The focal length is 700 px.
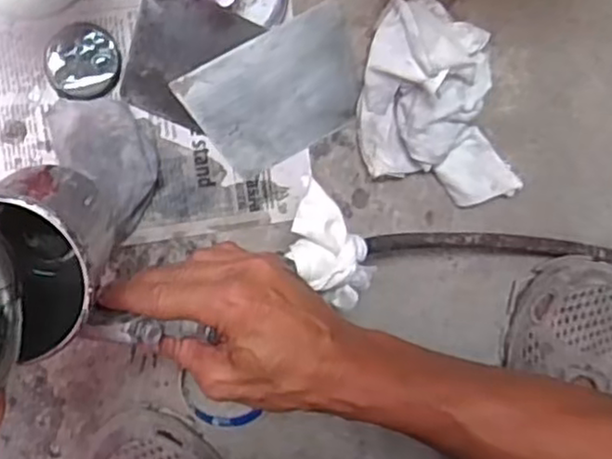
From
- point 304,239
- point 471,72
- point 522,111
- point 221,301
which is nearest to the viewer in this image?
point 221,301

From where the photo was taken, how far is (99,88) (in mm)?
523

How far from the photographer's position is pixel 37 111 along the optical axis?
0.518 m

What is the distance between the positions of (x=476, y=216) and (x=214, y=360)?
0.996 ft

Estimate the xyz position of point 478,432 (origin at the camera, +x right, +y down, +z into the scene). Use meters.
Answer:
(0.081, 0.097, 0.365)

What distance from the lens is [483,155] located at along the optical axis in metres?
0.597

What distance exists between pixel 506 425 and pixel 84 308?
0.211m

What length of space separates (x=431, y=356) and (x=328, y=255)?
11.0 cm

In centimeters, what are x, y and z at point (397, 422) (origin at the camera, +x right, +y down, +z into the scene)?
(4.4, 9.7, 37.8)

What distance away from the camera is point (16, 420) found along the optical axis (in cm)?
56.3

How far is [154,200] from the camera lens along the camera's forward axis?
0.552 meters

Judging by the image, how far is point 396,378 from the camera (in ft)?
1.256

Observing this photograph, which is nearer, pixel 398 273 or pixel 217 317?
pixel 217 317

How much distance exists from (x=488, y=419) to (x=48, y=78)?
1.258 ft

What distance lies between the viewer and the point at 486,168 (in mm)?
598

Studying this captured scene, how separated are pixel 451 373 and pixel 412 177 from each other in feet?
0.794

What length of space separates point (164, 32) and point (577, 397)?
362mm

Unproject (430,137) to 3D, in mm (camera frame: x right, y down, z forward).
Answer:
(94, -73, 559)

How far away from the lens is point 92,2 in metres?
0.513

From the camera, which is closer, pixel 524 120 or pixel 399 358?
pixel 399 358

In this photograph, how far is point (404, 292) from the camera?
61.9 centimetres

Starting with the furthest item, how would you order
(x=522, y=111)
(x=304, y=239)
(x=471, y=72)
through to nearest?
(x=522, y=111)
(x=471, y=72)
(x=304, y=239)

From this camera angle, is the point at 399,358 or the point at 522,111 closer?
the point at 399,358
